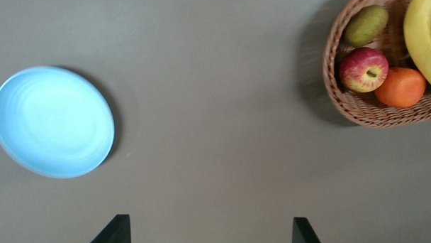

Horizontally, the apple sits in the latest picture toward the right.
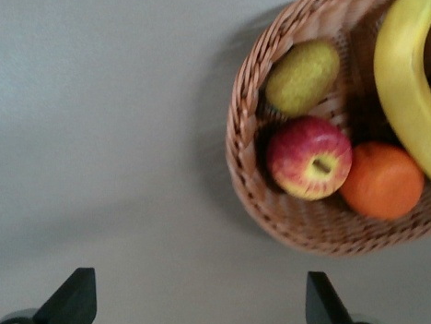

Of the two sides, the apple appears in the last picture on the right.
